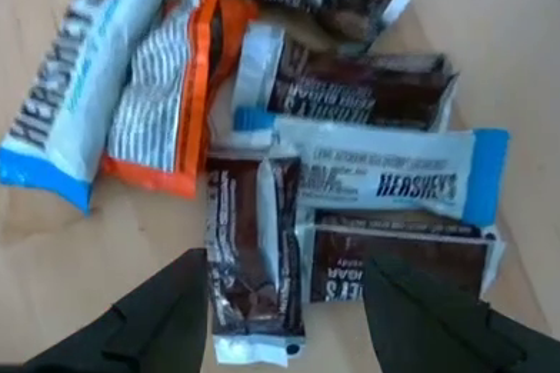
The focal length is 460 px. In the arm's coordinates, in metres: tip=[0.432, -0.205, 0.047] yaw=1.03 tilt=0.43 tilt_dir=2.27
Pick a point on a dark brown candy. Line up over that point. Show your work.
Dark brown candy: pixel (252, 255)
Spot straight below the gripper: (264, 258)
Error right in the picture ≈ -0.004 m
Error up in the picture ≈ 0.000 m
Picture right, in the arm's axes = (cos(yaw), sin(yaw)) = (cos(1.03), sin(1.03)) = (0.515, 0.857)
Picture up, in the arm's axes = (-sin(yaw), cos(yaw)) = (-0.857, 0.515)
Move = error right * picture right + error up * picture up = -0.004 * (0.515, 0.857) + 0.000 * (-0.857, 0.515) = (-0.002, -0.003) m
Goal = tip + move = (0.432, -0.205) + (-0.002, -0.003) = (0.430, -0.208) m
Length of the move = sqrt((-0.002)^2 + (-0.003)^2) = 0.004 m
Lined up already (within 0.02 m)? 0.004 < 0.02, so yes
